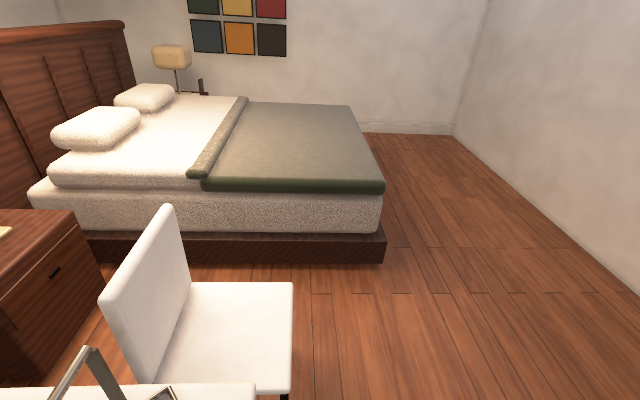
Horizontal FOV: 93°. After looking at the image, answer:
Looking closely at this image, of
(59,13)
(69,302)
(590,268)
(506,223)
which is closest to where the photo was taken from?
(69,302)

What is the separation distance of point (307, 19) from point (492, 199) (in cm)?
274.7

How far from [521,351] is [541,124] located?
2055mm

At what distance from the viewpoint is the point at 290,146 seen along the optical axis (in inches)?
79.34

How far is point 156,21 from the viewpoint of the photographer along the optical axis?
3.386m

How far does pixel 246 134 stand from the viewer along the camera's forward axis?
2.152 meters

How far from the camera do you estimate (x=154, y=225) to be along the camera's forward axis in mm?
886

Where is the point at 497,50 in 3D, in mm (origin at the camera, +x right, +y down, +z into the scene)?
(1919, -1617, 3304)

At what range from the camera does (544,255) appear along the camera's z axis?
2.182 m

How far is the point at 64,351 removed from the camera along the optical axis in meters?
1.412

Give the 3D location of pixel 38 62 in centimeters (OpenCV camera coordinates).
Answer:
(-161.4, -78.9, 175.2)

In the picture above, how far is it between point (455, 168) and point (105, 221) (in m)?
3.168

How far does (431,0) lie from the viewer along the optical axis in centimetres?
341.9

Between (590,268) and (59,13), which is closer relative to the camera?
(590,268)

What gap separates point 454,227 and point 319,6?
9.105ft

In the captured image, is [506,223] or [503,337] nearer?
[503,337]

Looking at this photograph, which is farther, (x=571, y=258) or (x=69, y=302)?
(x=571, y=258)

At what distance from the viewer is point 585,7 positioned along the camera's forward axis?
7.523 feet

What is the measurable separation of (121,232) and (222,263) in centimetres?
59.8

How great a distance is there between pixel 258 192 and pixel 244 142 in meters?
0.529

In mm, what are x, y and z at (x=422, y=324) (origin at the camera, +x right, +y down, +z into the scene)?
(551, 669, 1642)

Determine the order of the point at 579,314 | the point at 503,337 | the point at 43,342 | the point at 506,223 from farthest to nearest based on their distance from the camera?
the point at 506,223, the point at 579,314, the point at 503,337, the point at 43,342

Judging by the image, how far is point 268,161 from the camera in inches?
71.11
